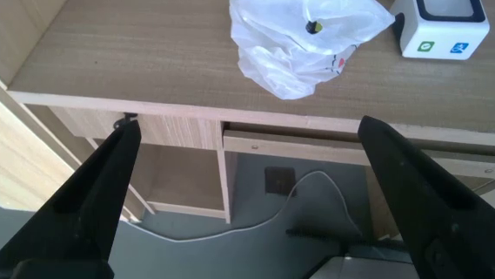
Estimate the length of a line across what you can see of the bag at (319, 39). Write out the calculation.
Actual size ~ 16.6 cm
Endpoints: (233, 39), (370, 39)
Size in pixels = 370 - 233 = 137 px
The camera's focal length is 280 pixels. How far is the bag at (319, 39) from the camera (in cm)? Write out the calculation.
Distance from the camera = focal length * actual size / size in pixels = 280 * 16.6 / 137 = 33.9 cm
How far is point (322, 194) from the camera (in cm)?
100.2
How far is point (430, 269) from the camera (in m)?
0.084
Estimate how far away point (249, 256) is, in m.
0.912
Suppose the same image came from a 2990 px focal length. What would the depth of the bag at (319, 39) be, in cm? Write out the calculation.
Distance from the camera = focal length * actual size / size in pixels = 2990 * 16.6 / 137 = 362.3 cm
